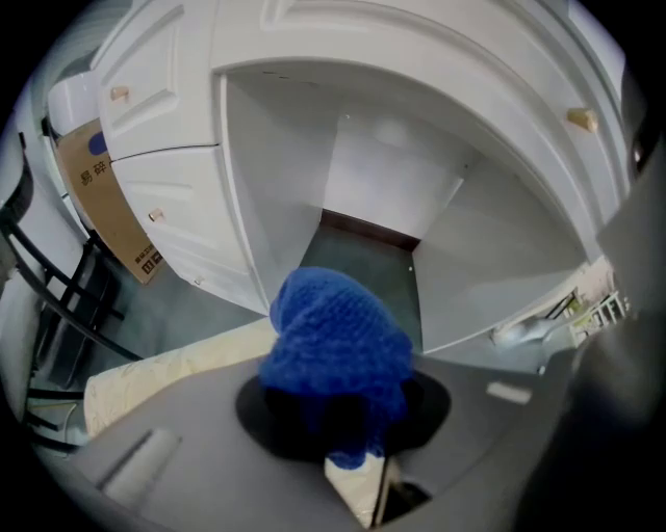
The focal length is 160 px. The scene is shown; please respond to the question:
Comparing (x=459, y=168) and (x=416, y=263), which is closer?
(x=459, y=168)

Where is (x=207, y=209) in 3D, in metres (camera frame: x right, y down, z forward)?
(-0.180, -0.077, 0.175)

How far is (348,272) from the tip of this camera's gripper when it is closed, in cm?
61.1

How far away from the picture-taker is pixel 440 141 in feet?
1.507

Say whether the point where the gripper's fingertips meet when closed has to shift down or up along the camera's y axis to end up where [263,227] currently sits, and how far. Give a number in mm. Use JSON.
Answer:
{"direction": "up", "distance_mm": 123}

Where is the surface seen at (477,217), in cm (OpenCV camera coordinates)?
(50.8, -17.2, 44.4)

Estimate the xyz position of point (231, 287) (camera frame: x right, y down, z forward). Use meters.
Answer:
(-0.273, 0.058, 0.360)

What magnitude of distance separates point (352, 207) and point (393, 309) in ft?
1.757

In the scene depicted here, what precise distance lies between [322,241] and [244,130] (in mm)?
671

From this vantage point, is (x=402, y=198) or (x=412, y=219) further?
(x=412, y=219)

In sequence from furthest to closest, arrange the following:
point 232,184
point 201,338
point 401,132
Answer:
point 401,132 → point 201,338 → point 232,184

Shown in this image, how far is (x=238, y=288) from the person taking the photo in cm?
35.1

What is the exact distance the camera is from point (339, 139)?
1.790 feet

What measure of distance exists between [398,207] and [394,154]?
254mm

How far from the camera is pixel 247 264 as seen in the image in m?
0.263

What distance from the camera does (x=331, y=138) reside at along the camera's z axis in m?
0.491

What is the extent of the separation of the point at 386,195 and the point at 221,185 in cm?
70.4

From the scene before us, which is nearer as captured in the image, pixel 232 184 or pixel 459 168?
pixel 232 184

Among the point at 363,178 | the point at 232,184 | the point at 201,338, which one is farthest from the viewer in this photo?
the point at 363,178

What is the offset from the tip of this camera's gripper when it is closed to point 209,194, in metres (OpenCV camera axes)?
(-0.168, -0.142, 0.046)

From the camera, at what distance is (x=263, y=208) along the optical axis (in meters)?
0.247

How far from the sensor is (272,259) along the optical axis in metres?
0.355

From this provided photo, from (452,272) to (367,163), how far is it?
567 millimetres

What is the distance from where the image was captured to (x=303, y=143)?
0.298 m

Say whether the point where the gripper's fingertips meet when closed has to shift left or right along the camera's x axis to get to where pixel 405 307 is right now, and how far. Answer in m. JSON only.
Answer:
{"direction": "right", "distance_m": 0.304}

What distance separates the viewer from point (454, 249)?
54.5 cm

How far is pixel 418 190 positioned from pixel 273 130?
67.7 centimetres
